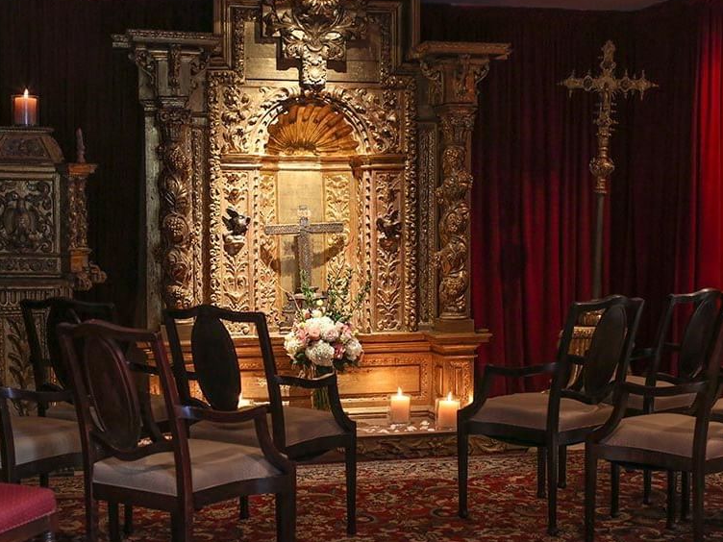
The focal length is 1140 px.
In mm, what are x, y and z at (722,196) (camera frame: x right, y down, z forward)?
(2227, -460, 7011)

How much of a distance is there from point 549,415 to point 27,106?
10.3 ft

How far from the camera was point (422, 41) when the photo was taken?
7.00 metres

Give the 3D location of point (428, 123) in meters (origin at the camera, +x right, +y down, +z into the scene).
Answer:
(0.40, -0.88, 6.76)

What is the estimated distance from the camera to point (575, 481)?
540cm

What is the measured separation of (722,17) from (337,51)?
2.39m

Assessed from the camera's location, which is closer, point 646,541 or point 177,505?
point 177,505

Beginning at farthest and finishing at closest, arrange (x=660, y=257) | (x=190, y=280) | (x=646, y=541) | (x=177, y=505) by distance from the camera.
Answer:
(x=660, y=257)
(x=190, y=280)
(x=646, y=541)
(x=177, y=505)

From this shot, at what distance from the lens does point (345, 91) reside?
262 inches

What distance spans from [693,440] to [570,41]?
157 inches

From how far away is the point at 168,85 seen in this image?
6120 millimetres

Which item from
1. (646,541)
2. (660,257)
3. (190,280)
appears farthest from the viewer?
(660,257)

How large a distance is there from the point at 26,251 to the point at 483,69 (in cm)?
273

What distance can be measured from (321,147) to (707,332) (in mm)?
2812

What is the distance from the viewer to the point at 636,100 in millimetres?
7464

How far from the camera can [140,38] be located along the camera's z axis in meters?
6.02

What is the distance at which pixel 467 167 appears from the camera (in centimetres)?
661

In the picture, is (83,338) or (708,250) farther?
(708,250)

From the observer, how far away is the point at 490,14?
725 cm

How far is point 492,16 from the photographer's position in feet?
23.8

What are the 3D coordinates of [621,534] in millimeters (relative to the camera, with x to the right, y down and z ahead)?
(1035, 1050, 4520)

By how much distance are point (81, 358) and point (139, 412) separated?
264 millimetres

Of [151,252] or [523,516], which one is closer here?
[523,516]
